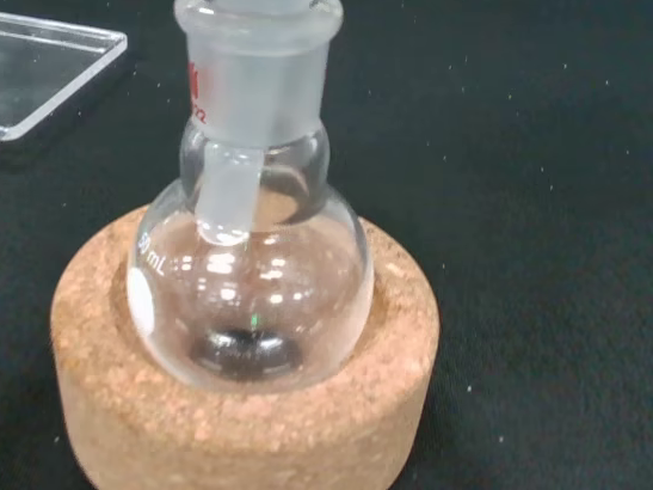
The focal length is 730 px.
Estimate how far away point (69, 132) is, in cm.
26.2
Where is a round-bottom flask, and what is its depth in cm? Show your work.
Position in the image: (264, 311)
Edges: (132, 255), (371, 261)
Size in pixels = √((371 - 132)² + (261 - 255)²) = 239 px
Real size ≈ 4.6 cm
Depth = focal length × real size / size in pixels = 730 × 4.6 / 239 = 14.1 cm
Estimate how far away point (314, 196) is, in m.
0.133
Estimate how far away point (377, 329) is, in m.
0.143
